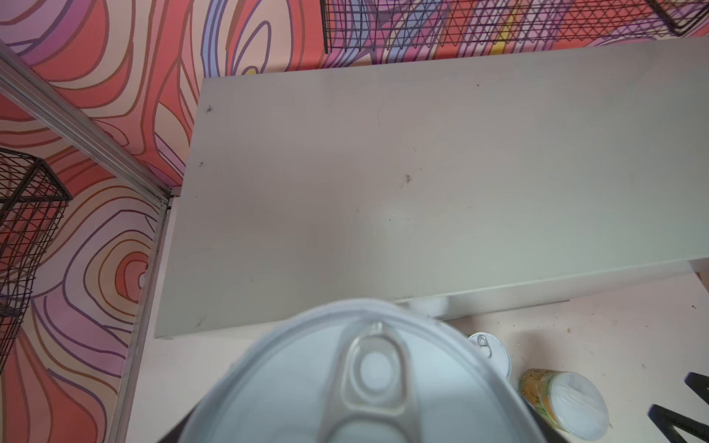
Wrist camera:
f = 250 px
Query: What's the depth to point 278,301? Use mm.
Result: 150 millimeters
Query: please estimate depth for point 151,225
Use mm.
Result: 595 millimeters
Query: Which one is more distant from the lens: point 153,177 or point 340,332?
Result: point 153,177
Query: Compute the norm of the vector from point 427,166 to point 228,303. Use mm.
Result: 164 millimeters
